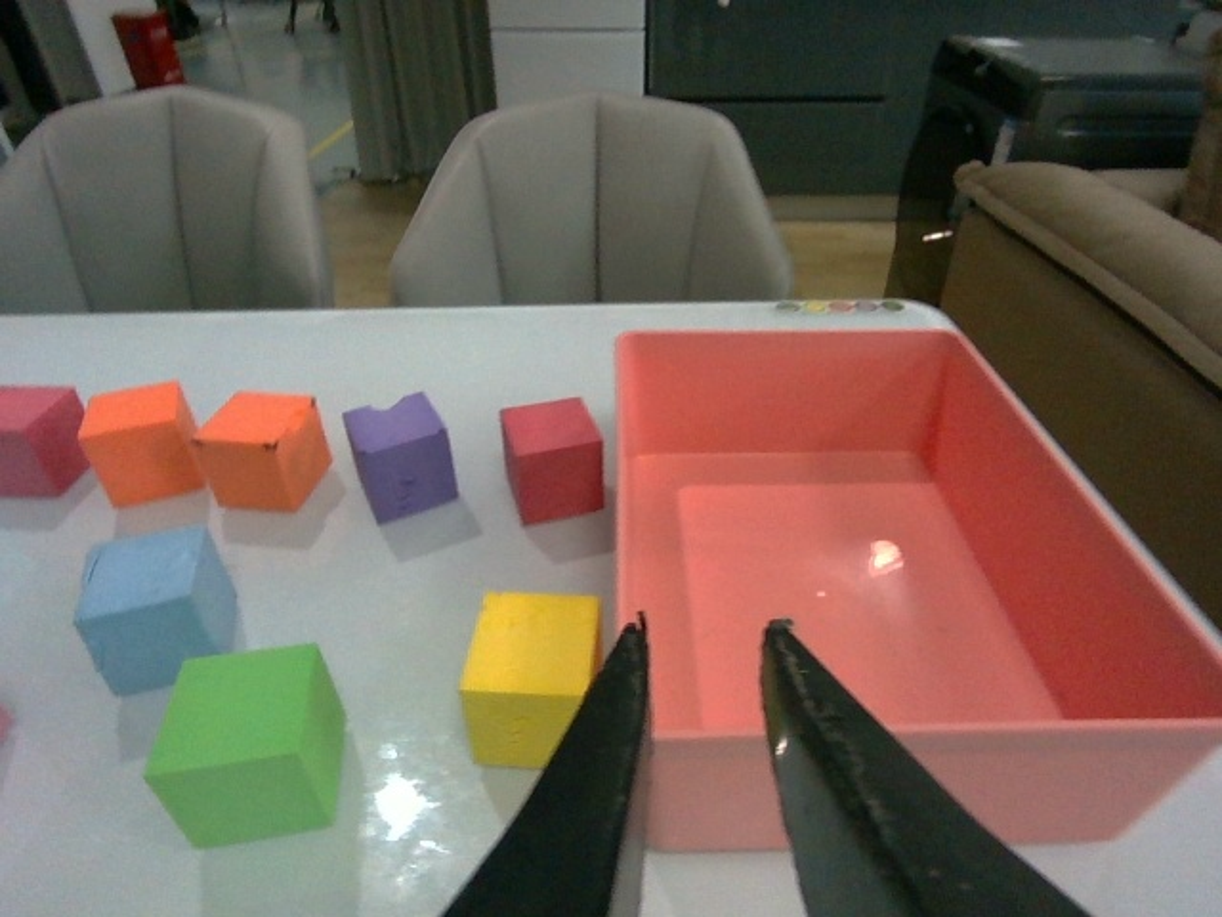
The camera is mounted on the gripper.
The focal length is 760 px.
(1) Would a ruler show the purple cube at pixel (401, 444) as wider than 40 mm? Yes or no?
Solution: Yes.
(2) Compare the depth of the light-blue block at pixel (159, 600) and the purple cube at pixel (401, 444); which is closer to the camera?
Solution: The light-blue block.
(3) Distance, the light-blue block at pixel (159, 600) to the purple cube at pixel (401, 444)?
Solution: 168 mm.
